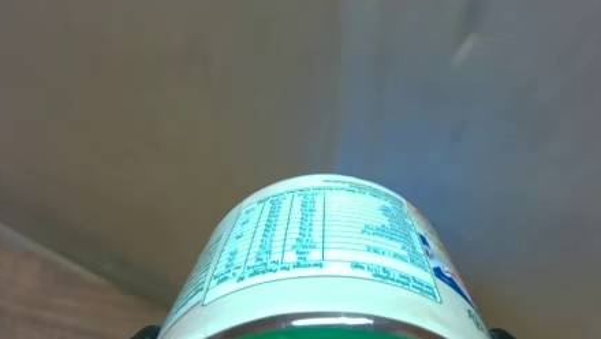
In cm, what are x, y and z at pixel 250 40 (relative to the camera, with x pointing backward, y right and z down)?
(-17.9, -1.9, -5.1)

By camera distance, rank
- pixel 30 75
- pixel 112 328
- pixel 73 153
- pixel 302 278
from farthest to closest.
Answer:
1. pixel 112 328
2. pixel 73 153
3. pixel 30 75
4. pixel 302 278

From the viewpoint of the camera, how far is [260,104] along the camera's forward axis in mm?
194

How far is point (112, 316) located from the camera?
323 mm

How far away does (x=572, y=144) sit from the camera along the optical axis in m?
0.141

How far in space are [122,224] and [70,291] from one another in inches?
3.21

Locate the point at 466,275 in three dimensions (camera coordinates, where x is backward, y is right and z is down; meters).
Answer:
(-0.193, 0.075, 0.048)

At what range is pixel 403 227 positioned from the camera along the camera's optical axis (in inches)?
3.71

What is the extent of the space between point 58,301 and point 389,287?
336 mm

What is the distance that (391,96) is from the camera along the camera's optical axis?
163 millimetres

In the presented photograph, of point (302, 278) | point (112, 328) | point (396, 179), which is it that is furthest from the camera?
point (112, 328)

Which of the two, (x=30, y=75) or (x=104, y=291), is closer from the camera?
(x=30, y=75)

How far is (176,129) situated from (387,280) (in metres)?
0.177

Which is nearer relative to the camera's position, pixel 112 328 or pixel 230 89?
pixel 230 89

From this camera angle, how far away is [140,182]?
0.270 meters

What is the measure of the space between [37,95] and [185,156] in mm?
102

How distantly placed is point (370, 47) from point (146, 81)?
0.380 ft

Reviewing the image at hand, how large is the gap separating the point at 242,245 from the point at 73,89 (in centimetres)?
20.5

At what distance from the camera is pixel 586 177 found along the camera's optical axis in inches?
5.71

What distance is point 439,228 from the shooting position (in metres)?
0.186

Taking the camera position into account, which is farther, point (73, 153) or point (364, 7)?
point (73, 153)

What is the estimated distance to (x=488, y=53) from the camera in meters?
0.139

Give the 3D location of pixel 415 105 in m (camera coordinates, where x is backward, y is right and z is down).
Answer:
(-0.161, 0.042, -0.023)
